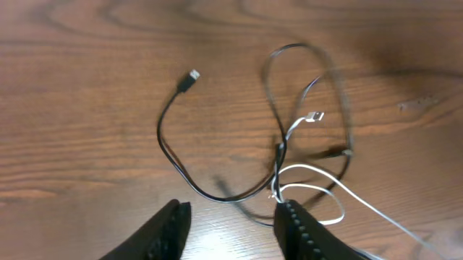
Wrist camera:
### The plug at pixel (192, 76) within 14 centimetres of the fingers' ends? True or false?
false

